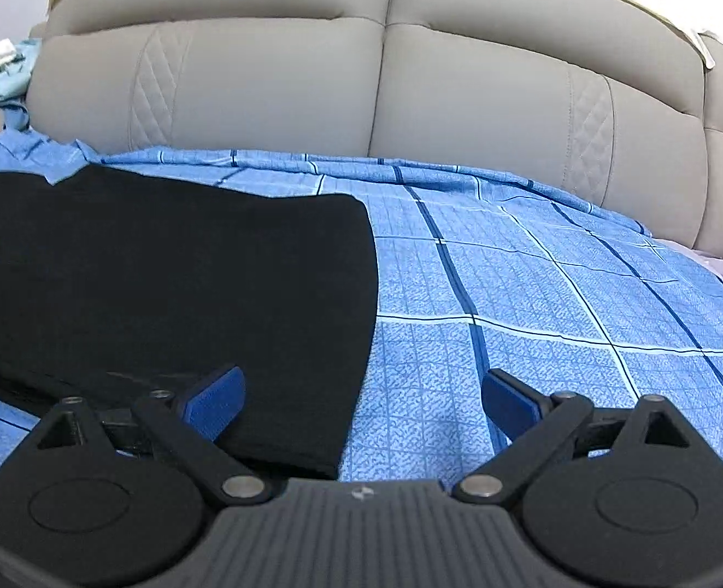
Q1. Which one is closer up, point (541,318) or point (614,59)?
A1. Point (541,318).

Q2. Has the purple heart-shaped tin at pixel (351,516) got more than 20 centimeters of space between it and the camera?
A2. Not found.

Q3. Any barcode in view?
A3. No.

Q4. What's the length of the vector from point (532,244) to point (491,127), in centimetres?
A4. 26.1 centimeters.

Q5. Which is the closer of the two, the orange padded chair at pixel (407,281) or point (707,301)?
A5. Not found.

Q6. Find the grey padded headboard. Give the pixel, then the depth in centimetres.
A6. (369,87), 52.5 centimeters

